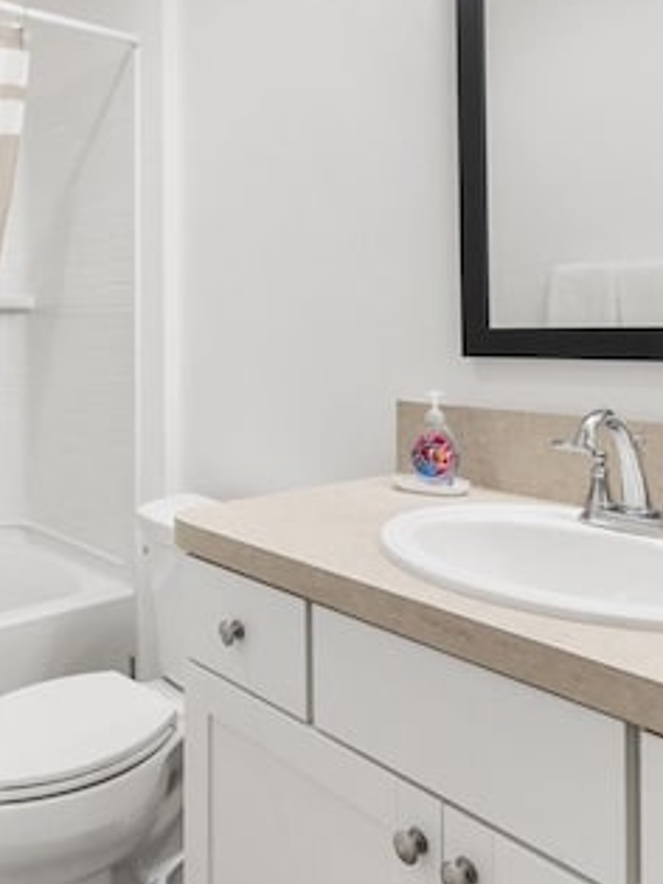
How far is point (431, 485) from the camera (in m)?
1.346
